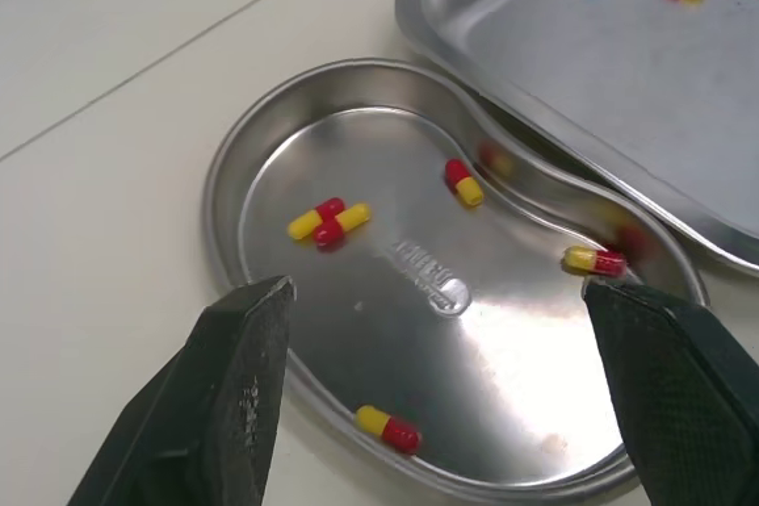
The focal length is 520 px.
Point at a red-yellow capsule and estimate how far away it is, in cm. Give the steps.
Pixel: (595, 262)
Endpoints: (563, 256), (626, 266)
Apparent size = √((626 - 563)² + (266 - 256)²) = 64 px
Actual size ≈ 2.0 cm
Distance from the camera = focal length · actual size / apparent size = 520 · 2.0 / 64 = 16.2 cm
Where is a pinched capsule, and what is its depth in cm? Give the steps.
Pixel: (399, 434)
Endpoints: (356, 413), (419, 445)
Apparent size = √((419 - 356)² + (445 - 413)²) = 71 px
Actual size ≈ 2.1 cm
Distance from the camera = focal length · actual size / apparent size = 520 · 2.1 / 71 = 15.4 cm
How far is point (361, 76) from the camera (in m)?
0.205
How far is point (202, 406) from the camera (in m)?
0.061
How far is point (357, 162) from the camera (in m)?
0.202
